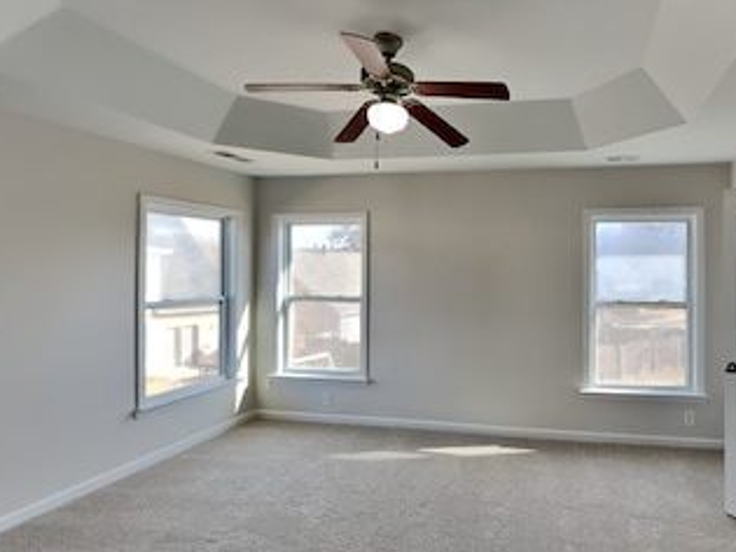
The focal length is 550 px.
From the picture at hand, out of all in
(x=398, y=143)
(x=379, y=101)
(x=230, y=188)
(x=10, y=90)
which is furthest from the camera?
(x=230, y=188)

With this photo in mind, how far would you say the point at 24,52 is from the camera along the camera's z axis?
3.14m

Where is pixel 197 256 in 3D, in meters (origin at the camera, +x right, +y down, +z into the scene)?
(-1.37, -0.15, 5.38)

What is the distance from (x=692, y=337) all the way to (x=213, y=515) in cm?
376

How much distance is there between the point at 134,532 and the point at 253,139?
2.63 meters

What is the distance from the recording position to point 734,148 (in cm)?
351

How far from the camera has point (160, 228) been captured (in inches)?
195

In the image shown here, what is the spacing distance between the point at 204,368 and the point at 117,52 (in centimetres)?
287

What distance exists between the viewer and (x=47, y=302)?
4.05 meters

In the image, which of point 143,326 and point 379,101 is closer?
point 379,101

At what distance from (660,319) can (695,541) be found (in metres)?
2.11

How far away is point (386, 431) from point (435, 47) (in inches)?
135

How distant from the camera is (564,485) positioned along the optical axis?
3550mm

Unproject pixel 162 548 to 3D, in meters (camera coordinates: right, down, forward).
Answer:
(-1.02, 1.46, 3.24)

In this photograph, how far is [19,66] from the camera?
124 inches

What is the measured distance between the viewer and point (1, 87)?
133 inches

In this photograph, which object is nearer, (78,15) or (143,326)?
(78,15)

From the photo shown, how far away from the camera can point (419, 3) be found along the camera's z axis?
2.52 m

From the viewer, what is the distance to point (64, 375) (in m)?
4.14

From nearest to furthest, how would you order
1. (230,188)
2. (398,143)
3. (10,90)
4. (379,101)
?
(379,101) → (10,90) → (398,143) → (230,188)

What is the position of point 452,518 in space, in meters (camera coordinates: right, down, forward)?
(0.53, 1.46, 3.22)

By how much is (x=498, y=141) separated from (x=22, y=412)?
3497 millimetres

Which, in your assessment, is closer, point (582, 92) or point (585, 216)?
point (582, 92)
